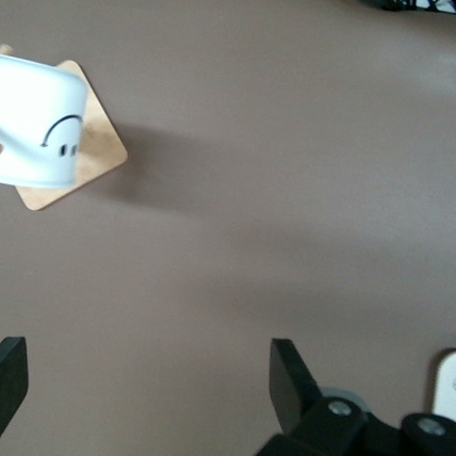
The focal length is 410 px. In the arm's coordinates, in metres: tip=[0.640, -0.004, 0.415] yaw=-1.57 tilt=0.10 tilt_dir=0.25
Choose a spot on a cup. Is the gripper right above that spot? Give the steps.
Cup: at (28, 103)
Where the gripper would land: (175, 250)
Error right in the picture: about -0.097 m
Error up in the picture: about 0.138 m
Picture right, in the arm's axes = (cos(yaw), sin(yaw)) = (cos(-1.57), sin(-1.57)) = (0.001, -1.000)
Picture up, in the arm's axes = (-sin(yaw), cos(yaw)) = (1.000, 0.001)
Move = error right * picture right + error up * picture up = -0.097 * (0.001, -1.000) + 0.138 * (1.000, 0.001) = (0.138, 0.097) m
Goal = tip + move = (0.640, -0.004) + (0.138, 0.097) = (0.778, 0.093) m
Length of the move = sqrt(0.138^2 + 0.097^2) = 0.169 m
Lined up (within 0.02 m)? 0.169 >= 0.02, so no
